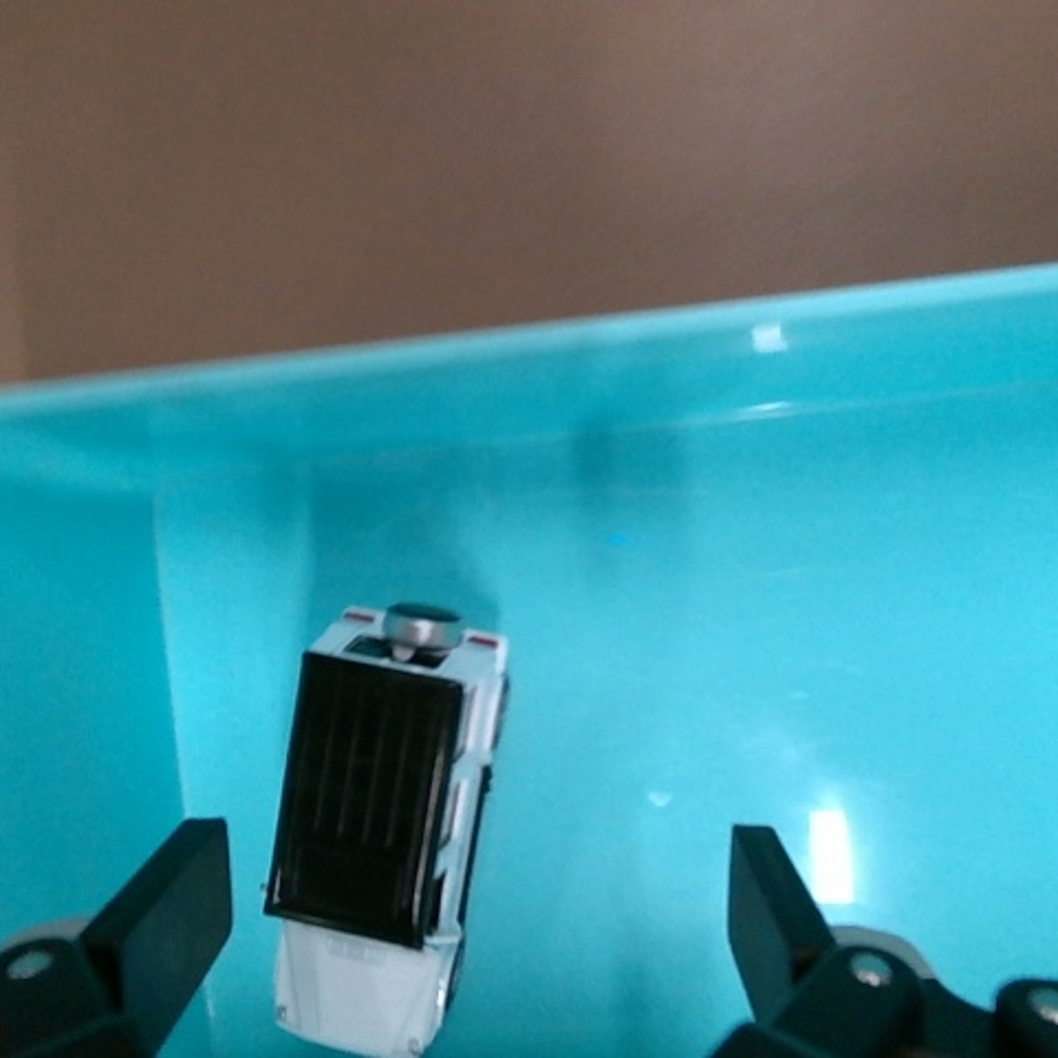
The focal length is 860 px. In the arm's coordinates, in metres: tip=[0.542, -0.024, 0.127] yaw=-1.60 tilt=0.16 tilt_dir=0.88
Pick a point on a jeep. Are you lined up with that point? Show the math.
Jeep: at (373, 818)
Where the gripper would land: (534, 743)
Error right in the image: about -0.028 m
Error up in the image: about -0.002 m
Image right, in the arm's axes = (cos(yaw), sin(yaw)) = (cos(-1.60), sin(-1.60)) = (-0.029, -1.000)
Image up, in the arm's axes = (-sin(yaw), cos(yaw)) = (1.000, -0.029)
Move = error right * image right + error up * image up = -0.028 * (-0.029, -1.000) + (-0.002) * (1.000, -0.029) = (-0.001, 0.028) m
Target = tip + move = (0.542, -0.024) + (-0.001, 0.028) = (0.541, 0.004) m
Length of the move = sqrt((-0.001)^2 + 0.028^2) = 0.028 m
Lined up (within 0.02 m)? 0.028 >= 0.02, so no
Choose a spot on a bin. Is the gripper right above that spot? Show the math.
Bin: at (891, 422)
Where the gripper would land: (534, 743)
Error right in the image: about 0.097 m
Error up in the image: about 0.086 m
Image right, in the arm's axes = (cos(yaw), sin(yaw)) = (cos(-1.60), sin(-1.60)) = (-0.029, -1.000)
Image up, in the arm's axes = (-sin(yaw), cos(yaw)) = (1.000, -0.029)
Move = error right * image right + error up * image up = 0.097 * (-0.029, -1.000) + 0.086 * (1.000, -0.029) = (0.083, -0.099) m
Target = tip + move = (0.542, -0.024) + (0.083, -0.099) = (0.625, -0.123) m
Length of the move = sqrt(0.083^2 + (-0.099)^2) = 0.129 m
Lined up (within 0.02 m)? 0.129 >= 0.02, so no
